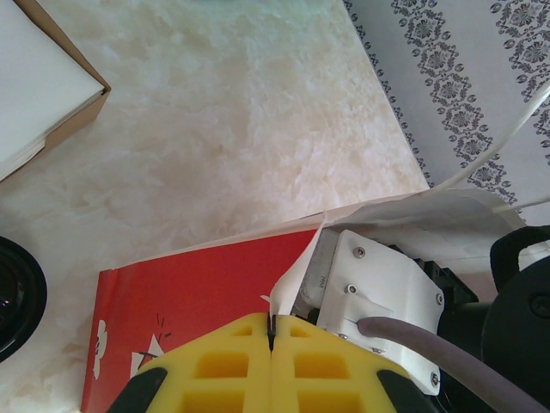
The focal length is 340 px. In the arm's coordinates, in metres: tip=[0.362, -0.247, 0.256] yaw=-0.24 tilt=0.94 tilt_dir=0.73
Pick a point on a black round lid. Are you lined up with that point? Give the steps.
Black round lid: pixel (23, 294)
Spot straight below the gripper: (119, 315)
Error right in the picture ≈ -0.049 m
Error up in the picture ≈ 0.013 m
Picture right, in the arm's axes = (cos(yaw), sin(yaw)) = (cos(-0.24), sin(-0.24)) = (0.971, -0.238)
Picture up, in the arm's axes = (-sin(yaw), cos(yaw)) = (0.238, 0.971)
Move = error right × picture right + error up × picture up = -0.049 × (0.971, -0.238) + 0.013 × (0.238, 0.971) = (-0.044, 0.024) m
Target = tip + move = (0.362, -0.247) + (-0.044, 0.024) = (0.318, -0.223) m
Distance to move = √((-0.044)² + 0.024²) = 0.050 m
Lined up (within 0.02 m)? 0.050 ≥ 0.02, so no
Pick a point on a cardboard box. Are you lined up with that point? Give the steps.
Cardboard box: pixel (84, 116)
Spot straight below the gripper: (119, 315)
Error right in the picture ≈ -0.033 m
Error up in the picture ≈ 0.152 m
Picture right, in the arm's axes = (cos(yaw), sin(yaw)) = (cos(-0.24), sin(-0.24)) = (0.971, -0.238)
Picture up, in the arm's axes = (-sin(yaw), cos(yaw)) = (0.238, 0.971)
Move = error right × picture right + error up × picture up = -0.033 × (0.971, -0.238) + 0.152 × (0.238, 0.971) = (0.004, 0.155) m
Target = tip + move = (0.362, -0.247) + (0.004, 0.155) = (0.366, -0.092) m
Distance to move = √(0.004² + 0.155²) = 0.155 m
Lined up (within 0.02 m)? 0.155 ≥ 0.02, so no
